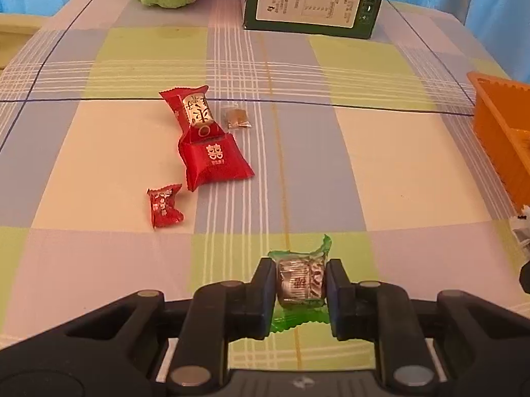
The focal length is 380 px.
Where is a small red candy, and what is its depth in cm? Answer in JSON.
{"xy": [164, 204], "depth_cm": 28.7}
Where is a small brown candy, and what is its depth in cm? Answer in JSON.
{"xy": [236, 117], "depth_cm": 38.3}
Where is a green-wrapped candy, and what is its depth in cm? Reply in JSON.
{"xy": [300, 280], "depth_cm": 14.0}
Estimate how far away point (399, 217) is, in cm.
34.5
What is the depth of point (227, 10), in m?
0.570
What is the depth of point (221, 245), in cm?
29.3
